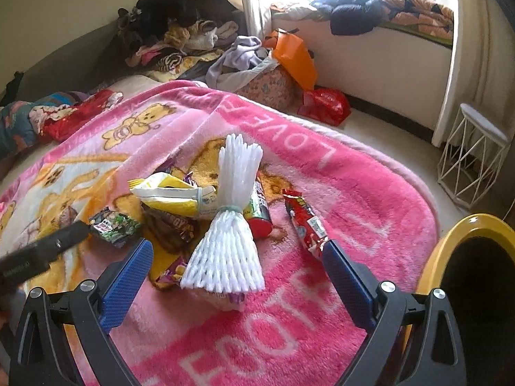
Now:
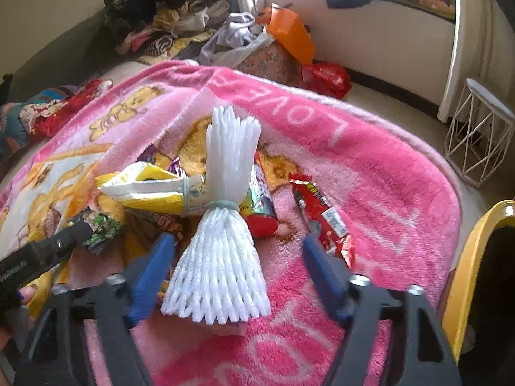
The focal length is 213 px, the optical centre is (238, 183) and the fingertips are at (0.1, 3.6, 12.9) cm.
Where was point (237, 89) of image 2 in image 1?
[243, 115]
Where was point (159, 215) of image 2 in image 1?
[174, 217]
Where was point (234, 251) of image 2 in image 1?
[239, 242]
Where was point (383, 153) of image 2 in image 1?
[364, 175]
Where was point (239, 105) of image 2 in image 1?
[244, 130]
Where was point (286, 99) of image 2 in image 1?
[285, 126]
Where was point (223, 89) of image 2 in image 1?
[231, 114]
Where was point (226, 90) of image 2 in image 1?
[233, 116]
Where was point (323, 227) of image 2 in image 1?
[307, 230]
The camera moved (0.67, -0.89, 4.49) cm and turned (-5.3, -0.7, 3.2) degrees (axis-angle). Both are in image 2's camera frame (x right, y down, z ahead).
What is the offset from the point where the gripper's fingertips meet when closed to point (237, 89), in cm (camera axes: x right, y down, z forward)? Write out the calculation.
In image 1: (243, 115)
Lens distortion: small
Without the rotation = (243, 115) rotated by (5.3, 0.7, -3.2) degrees = (241, 92)
Parallax in x = 241 − 237 = 4 px, too small to triangulate
Depth by eye ≈ 29.8 cm
Right of the camera ≈ -0.2 cm
Down from the camera ≈ -14.1 cm
From the fingertips = (right, down, depth) − fingertips = (-0.2, -14.1, 29.8) − (0.1, 3.6, 12.9) = (-0.3, -17.7, 16.9) cm
Is that point where the fingertips would close? no
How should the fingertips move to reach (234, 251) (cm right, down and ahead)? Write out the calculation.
In image 1: (239, 242)
Lens distortion: small
Without the rotation = (239, 242) rotated by (5.3, 0.7, -3.2) degrees = (244, 221)
Parallax in y = 221 − 251 = -30 px
Pixels from centre = 221 − 183 = 38 px
Depth = (focal length × move down − pixels from centre × move ahead) / parallax = (213 × (-0.89) − 38 × 4.49) / (-30) = (-189.57 − 170.62) / (-30) = -360.19 / (-30) = 12.0 cm
Right of the camera ≈ -0.2 cm
Down from the camera ≈ 4.0 cm
From the fingertips = (right, down, depth) − fingertips = (-0.2, 4.0, 12.0) − (0.1, 3.6, 12.9) = (-0.3, 0.4, -0.9) cm
Is that point where the fingertips would close? yes
